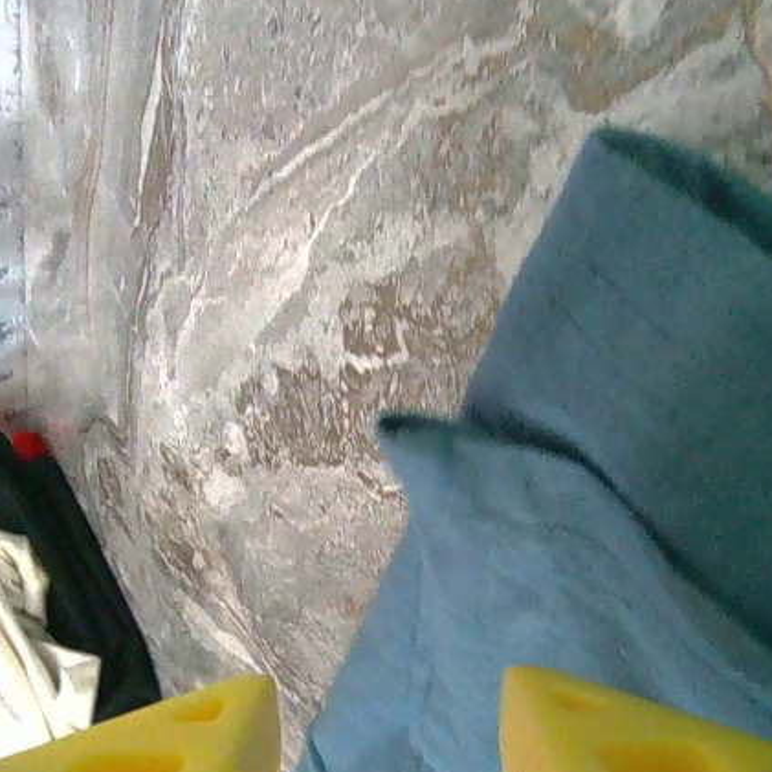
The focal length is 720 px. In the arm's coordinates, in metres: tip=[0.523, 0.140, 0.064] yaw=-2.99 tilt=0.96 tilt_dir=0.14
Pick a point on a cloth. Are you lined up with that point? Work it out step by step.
Cloth: at (686, 501)
Where the gripper would land if lowered straight down: (581, 598)
Gap right in the image ~ 0.015 m
Gap up in the image ~ 0.024 m
Image right, in the arm's axes = (cos(yaw), sin(yaw)) = (cos(-2.99), sin(-2.99)) = (-0.989, -0.151)
Image up, in the arm's axes = (-sin(yaw), cos(yaw)) = (0.151, -0.989)
Move = gap right * image right + gap up * image up = 0.015 * (-0.989, -0.151) + 0.024 * (0.151, -0.989) = (-0.011, -0.026) m
Target = tip + move = (0.523, 0.140) + (-0.011, -0.026) = (0.512, 0.114) m
Distance to move = sqrt((-0.011)**2 + (-0.026)**2) = 0.028 m
Lined up (within 0.02 m)? 0.028 >= 0.02, so no
